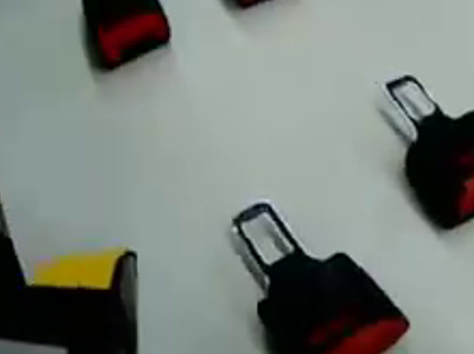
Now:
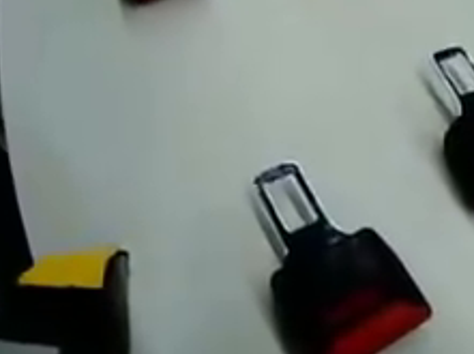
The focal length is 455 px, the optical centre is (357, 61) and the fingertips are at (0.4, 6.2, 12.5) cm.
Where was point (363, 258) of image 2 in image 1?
[339, 281]
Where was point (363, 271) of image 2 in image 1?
[340, 293]
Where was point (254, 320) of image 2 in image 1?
[245, 346]
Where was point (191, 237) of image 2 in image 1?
[178, 277]
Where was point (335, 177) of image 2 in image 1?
[306, 209]
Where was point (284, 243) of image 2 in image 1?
[265, 275]
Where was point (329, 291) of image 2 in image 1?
[311, 314]
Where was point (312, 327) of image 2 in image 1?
[300, 348]
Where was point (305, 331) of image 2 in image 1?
[294, 353]
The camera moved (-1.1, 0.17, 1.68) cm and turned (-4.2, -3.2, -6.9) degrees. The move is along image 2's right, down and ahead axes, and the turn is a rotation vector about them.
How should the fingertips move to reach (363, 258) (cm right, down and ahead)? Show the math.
Same point in image 1: (339, 281)
Lens distortion: too large to triangulate
Depth ≈ 16.1 cm
Right of the camera ≈ 0.2 cm
Down from the camera ≈ 7.5 cm
From the fingertips = (right, down, depth) - fingertips = (0.2, 7.5, 16.1) - (0.4, 6.2, 12.5) = (-0.2, 1.3, 3.6) cm
If I closed now, would that point be between the fingertips? no
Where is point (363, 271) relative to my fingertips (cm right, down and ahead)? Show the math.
Same point in image 1: (340, 293)
Lens distortion: too large to triangulate
Depth ≈ 15.7 cm
Right of the camera ≈ 0.2 cm
Down from the camera ≈ 7.8 cm
From the fingertips = (right, down, depth) - fingertips = (0.2, 7.8, 15.7) - (0.4, 6.2, 12.5) = (-0.2, 1.6, 3.2) cm
If I closed now, would that point be between the fingertips? no
